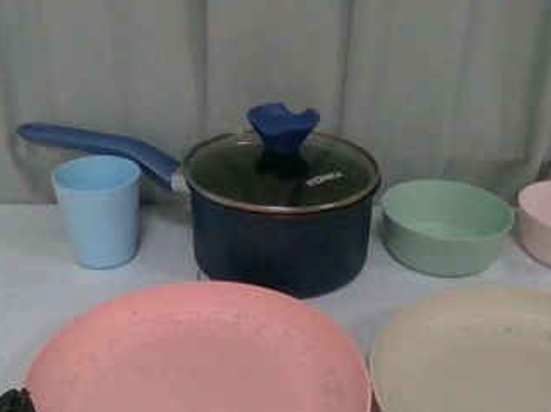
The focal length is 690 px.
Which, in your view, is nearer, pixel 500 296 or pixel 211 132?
pixel 500 296

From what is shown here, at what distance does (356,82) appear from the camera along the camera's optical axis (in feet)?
2.087

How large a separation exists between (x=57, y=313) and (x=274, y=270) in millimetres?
183

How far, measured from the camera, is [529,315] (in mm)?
540

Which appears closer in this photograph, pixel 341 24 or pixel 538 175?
pixel 341 24

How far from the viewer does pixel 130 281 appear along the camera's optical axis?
0.595m

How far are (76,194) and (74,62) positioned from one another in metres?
0.128

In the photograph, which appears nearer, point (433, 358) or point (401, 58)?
point (433, 358)

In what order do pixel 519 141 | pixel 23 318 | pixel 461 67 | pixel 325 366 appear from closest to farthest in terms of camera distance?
pixel 325 366 → pixel 23 318 → pixel 461 67 → pixel 519 141

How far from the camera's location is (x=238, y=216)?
1.773ft

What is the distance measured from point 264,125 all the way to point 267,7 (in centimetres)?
10.8

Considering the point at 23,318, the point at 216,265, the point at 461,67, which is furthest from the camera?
the point at 461,67

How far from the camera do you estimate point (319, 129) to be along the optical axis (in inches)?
26.22

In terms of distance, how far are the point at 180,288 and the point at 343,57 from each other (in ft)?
0.853

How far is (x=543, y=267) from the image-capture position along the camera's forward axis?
0.634 meters

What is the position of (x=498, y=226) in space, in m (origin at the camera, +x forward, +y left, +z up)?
(0.635, -0.203, -0.019)

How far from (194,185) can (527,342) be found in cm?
28.8

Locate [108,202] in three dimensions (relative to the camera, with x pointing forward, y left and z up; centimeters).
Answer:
(57.2, 14.1, 0.3)

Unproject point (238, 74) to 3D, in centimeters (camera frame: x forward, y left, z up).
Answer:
(62.7, 3.4, 11.9)

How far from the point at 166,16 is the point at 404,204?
0.938ft

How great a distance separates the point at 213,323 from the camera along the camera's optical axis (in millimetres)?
528

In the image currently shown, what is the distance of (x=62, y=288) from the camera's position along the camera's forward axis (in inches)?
22.92

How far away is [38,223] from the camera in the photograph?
26.70 inches
